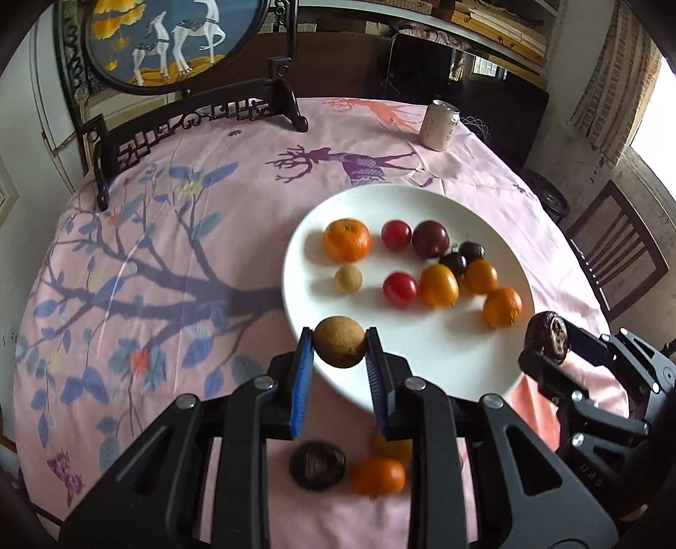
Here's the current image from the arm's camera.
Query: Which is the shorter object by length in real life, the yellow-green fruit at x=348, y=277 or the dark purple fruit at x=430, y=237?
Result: yellow-green fruit
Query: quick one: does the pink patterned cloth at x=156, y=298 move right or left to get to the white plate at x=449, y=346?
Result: right
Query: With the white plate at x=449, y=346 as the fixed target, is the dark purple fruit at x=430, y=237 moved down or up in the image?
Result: down
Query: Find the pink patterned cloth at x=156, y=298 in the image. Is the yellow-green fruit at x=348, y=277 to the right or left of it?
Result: right
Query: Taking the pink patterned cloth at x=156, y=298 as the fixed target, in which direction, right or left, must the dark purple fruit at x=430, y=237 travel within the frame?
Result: left
